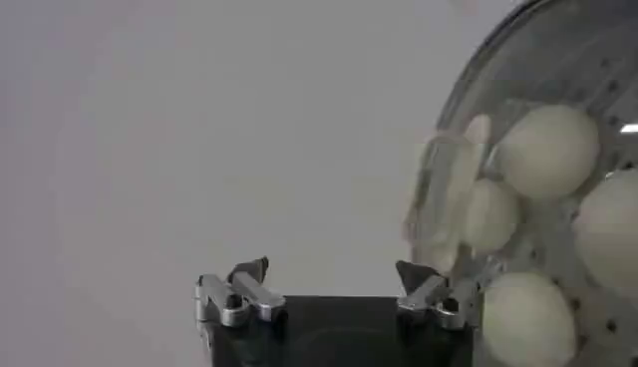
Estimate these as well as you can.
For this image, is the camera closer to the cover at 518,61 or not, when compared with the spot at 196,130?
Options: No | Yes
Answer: Yes
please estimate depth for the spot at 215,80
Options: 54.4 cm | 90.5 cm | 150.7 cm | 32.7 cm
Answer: 54.4 cm
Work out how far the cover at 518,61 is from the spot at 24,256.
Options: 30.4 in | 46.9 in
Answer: 30.4 in
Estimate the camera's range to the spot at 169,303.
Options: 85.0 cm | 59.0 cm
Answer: 59.0 cm
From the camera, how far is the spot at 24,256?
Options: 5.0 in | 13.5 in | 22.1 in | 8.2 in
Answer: 22.1 in
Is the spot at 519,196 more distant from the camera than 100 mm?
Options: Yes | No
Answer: Yes
